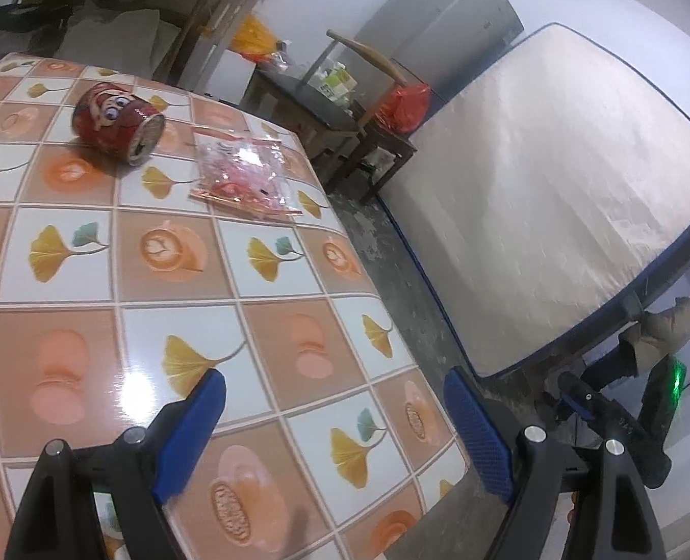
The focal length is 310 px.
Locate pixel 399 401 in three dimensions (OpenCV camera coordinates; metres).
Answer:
(0.054, 0.119, 0.288)

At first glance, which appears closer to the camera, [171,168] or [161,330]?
[161,330]

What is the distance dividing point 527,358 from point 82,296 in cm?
151.1

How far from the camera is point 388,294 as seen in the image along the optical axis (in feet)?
4.370

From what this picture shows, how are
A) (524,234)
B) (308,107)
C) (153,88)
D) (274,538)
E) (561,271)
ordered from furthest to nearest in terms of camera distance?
(524,234) → (561,271) → (308,107) → (153,88) → (274,538)

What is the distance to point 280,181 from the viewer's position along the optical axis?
1.294ft

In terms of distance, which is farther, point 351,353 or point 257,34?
point 257,34

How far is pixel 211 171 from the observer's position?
1.047ft

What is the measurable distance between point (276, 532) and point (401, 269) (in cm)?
146.1

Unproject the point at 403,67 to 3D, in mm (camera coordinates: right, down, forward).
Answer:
(350, -1246, 1506)

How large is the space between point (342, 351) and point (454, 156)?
1628 millimetres

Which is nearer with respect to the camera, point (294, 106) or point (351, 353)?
point (351, 353)

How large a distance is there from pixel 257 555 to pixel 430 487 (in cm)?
18.0

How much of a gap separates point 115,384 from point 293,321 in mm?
159

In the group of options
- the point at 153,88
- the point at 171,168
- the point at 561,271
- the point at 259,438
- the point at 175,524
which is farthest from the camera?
the point at 561,271

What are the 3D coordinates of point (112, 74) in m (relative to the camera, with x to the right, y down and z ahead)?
(-0.365, -0.336, 0.313)

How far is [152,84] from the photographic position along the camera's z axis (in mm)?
360

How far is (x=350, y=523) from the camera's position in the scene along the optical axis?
0.178 meters

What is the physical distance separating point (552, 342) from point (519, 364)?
0.623 ft

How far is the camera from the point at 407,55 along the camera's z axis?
1.456 metres

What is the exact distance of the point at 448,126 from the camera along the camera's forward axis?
1.636m

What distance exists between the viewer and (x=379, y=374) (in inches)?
11.57

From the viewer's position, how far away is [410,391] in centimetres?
30.8
